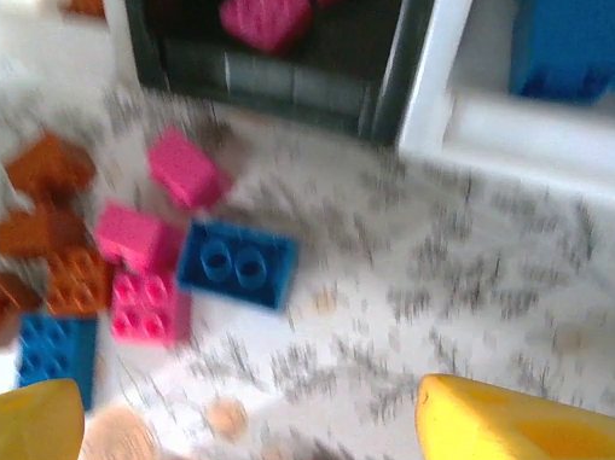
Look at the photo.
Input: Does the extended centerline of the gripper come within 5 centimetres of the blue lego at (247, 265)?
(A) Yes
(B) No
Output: (A) Yes
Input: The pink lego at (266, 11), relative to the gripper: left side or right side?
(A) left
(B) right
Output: (B) right
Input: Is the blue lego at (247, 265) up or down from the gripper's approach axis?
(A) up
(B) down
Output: (B) down
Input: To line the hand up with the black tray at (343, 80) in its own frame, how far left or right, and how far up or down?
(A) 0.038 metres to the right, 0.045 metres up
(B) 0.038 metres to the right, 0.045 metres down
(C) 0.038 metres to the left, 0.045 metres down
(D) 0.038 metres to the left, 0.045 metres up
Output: (A) 0.038 metres to the right, 0.045 metres up
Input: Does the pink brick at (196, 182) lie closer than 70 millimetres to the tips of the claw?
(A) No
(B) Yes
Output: (A) No
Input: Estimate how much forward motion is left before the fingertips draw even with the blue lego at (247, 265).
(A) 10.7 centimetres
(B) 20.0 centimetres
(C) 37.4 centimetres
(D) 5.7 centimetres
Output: (A) 10.7 centimetres
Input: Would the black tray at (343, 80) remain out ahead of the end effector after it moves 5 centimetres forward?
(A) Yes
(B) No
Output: (A) Yes
